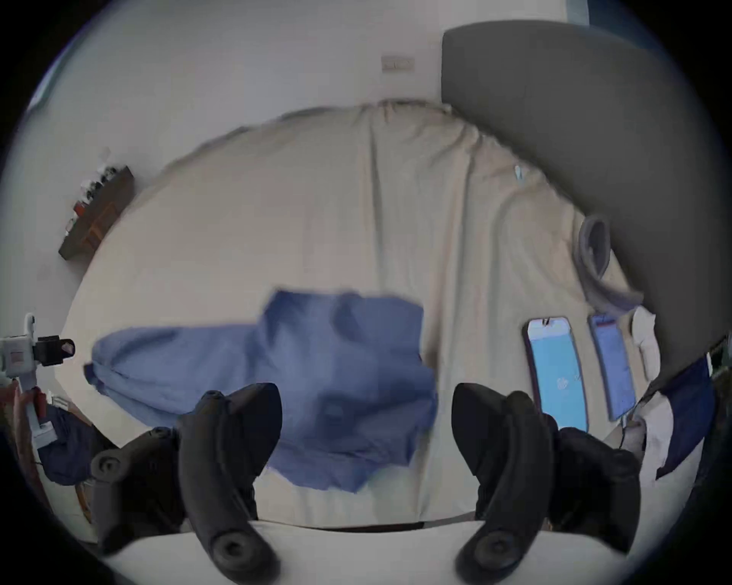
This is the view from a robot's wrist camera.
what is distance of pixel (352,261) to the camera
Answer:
292 millimeters
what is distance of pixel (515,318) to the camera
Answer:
228 millimeters
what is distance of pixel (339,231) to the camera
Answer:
325 millimeters
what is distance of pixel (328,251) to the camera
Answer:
305 millimeters
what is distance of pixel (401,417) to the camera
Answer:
176 millimeters
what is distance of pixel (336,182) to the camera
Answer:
408 millimeters
